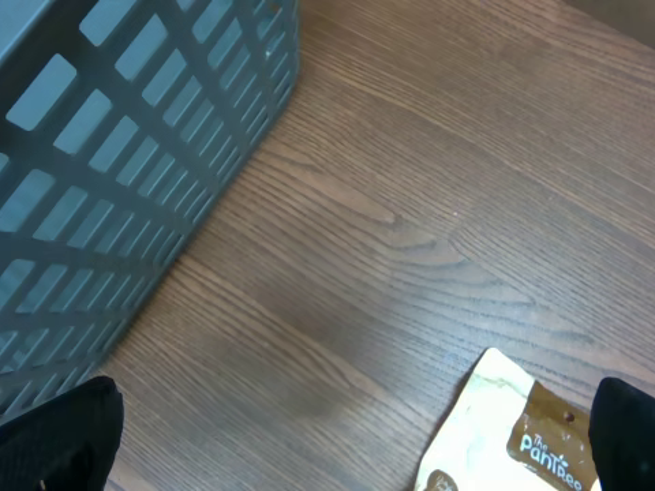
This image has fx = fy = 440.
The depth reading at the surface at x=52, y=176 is 6.8 inches.
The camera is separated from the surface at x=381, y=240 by 14.4 inches.
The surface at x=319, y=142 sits 15.1 inches from the camera.
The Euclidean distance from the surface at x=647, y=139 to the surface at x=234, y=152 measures 13.5 inches.
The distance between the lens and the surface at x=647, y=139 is 14.3 inches.
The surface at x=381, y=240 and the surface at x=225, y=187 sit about 5.2 inches from each other.
